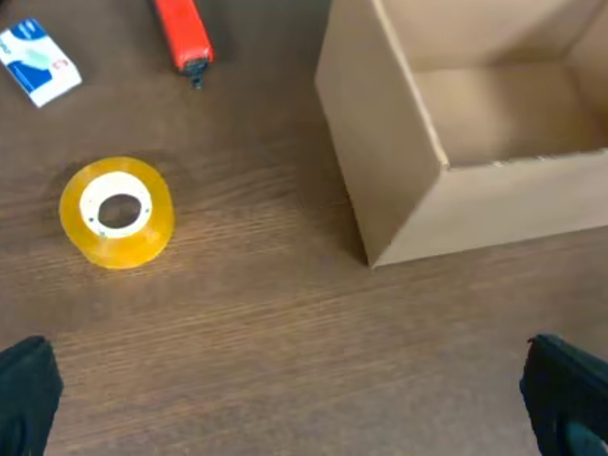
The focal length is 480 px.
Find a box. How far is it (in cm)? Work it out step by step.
Location: (46, 73)
Endpoints: (15, 77), (56, 44)
Size in pixels = √((56 − 15)² + (77 − 44)²) = 53 px
Actual size ≈ 3.1 cm
Distance from the camera = focal length × actual size / size in pixels = 480 × 3.1 / 53 = 28.1 cm
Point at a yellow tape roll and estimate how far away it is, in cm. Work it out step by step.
Location: (117, 248)
Endpoints: (100, 161), (135, 266)
Size in pixels = √((135 − 100)² + (266 − 161)²) = 111 px
Actual size ≈ 5.8 cm
Distance from the camera = focal length × actual size / size in pixels = 480 × 5.8 / 111 = 25.1 cm
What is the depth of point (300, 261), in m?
0.255
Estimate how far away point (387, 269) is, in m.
0.259
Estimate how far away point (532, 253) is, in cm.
27.4
